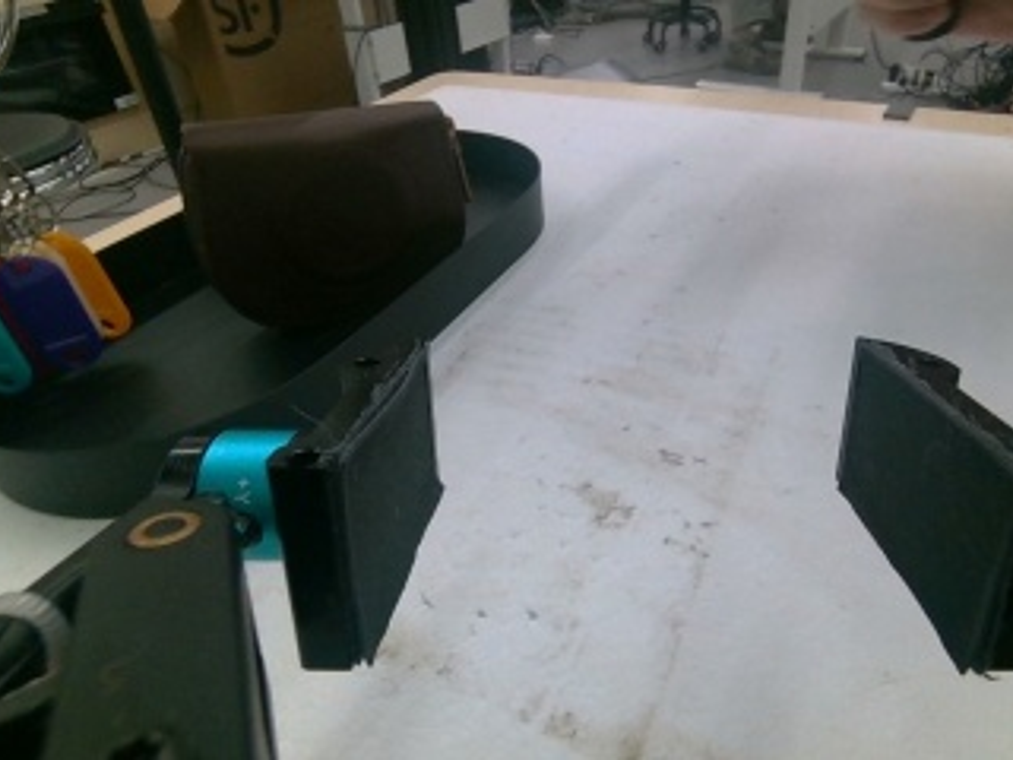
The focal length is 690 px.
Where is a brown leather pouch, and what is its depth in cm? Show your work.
Location: (324, 191)
Edges: (192, 231), (462, 204)
Apparent size = √((462 - 192)² + (231 - 204)²) = 271 px
Real size ≈ 10.7 cm
Depth = focal length × real size / apparent size = 690 × 10.7 / 271 = 27.2 cm
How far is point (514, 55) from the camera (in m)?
2.996
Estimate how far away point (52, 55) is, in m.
2.323
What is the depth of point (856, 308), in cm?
30.2
